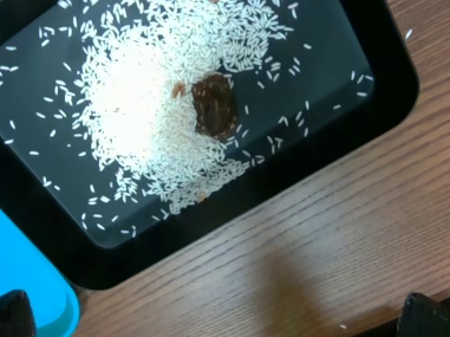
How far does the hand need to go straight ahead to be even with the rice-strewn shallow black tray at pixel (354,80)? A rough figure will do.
Roughly 201 millimeters.
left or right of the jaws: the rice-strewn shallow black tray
Looks like right.
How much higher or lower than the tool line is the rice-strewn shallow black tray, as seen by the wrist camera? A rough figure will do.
Go 18 millimeters up.
